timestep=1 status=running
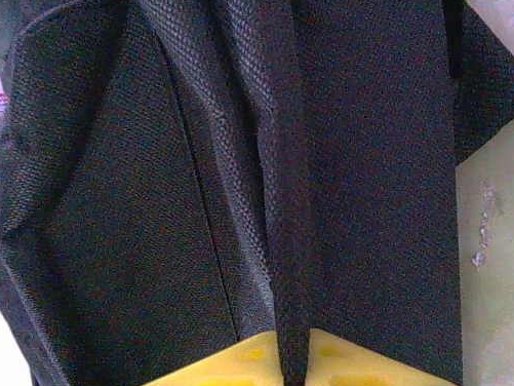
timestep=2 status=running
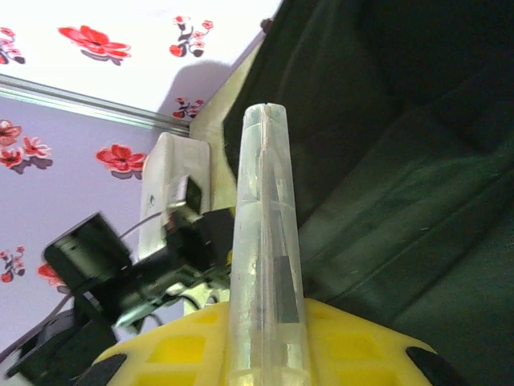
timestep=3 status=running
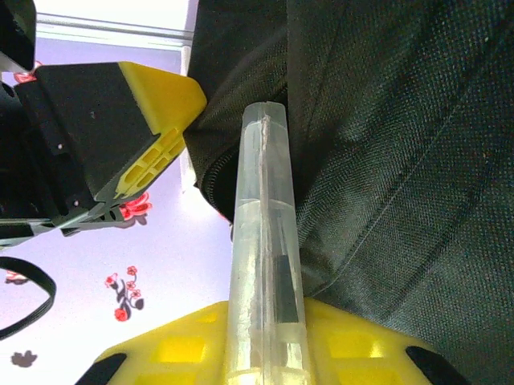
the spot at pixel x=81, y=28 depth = 0.656 metres
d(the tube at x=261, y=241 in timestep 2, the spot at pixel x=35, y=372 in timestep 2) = 0.293 metres
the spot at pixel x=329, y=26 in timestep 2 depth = 0.253 metres
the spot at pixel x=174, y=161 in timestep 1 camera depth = 0.118 metres
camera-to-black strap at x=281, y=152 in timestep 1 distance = 0.071 metres
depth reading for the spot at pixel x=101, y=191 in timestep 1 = 0.123 metres
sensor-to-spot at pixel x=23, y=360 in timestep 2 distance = 0.271 metres
